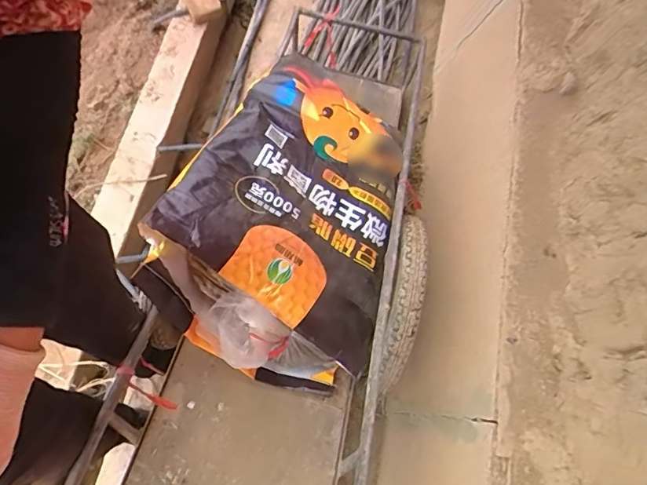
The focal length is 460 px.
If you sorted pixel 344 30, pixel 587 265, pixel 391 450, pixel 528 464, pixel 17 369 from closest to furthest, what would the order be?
1. pixel 17 369
2. pixel 528 464
3. pixel 587 265
4. pixel 391 450
5. pixel 344 30

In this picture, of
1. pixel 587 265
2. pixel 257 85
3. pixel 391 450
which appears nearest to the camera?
pixel 587 265

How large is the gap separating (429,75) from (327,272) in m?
1.108

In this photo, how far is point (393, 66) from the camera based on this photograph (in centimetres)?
170.4

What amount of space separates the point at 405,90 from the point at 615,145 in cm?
76.0

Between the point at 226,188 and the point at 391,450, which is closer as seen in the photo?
the point at 226,188

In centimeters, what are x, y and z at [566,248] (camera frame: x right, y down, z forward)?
(53.2, 1.3, 101.2)

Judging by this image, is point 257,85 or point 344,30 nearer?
point 257,85

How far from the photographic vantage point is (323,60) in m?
1.585

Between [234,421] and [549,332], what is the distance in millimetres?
653

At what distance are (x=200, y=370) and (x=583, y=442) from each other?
0.733 m

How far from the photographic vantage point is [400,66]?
67.05 inches

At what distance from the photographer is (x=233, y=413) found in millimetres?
912

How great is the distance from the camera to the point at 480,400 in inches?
37.05

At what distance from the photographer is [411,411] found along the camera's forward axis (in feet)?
3.724

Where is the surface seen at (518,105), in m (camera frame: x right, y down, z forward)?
(0.485, -0.341, 1.150)

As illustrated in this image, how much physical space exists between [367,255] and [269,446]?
0.420 meters

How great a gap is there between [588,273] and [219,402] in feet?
2.587

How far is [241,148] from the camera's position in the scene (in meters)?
0.921

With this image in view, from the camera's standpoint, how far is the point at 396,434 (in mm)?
1167

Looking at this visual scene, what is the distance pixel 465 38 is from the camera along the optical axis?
1.610 meters

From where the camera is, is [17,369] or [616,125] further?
[616,125]

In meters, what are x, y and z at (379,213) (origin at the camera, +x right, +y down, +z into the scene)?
(0.122, -0.064, 1.007)
